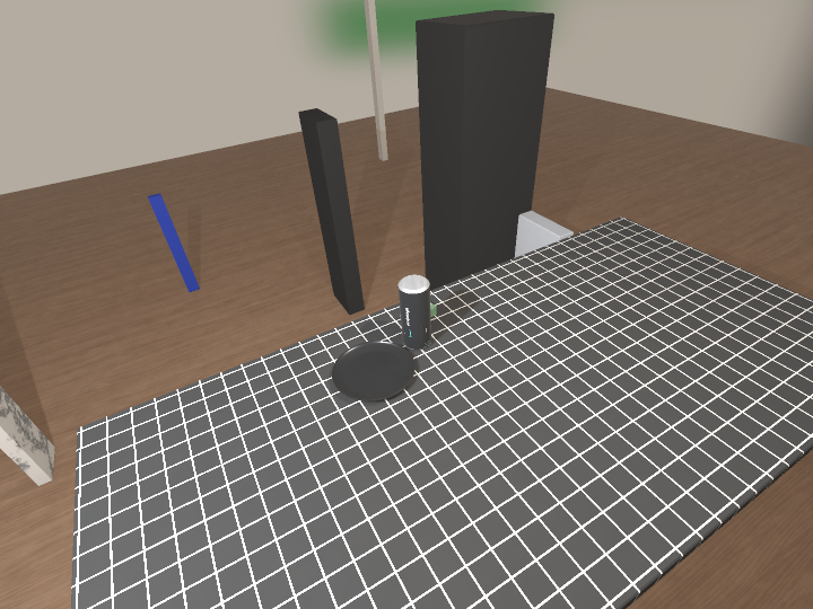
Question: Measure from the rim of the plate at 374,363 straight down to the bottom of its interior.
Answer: about 8 mm

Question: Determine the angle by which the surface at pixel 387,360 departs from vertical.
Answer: about 90 deg

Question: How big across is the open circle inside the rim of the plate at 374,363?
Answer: about 140 mm

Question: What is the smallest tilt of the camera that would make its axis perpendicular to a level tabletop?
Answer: about 53 deg

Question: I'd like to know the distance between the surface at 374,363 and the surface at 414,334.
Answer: about 88 mm

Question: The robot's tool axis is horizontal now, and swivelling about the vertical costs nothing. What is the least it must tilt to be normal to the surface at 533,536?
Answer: about 90 deg

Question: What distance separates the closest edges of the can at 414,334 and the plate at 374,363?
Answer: about 9 mm

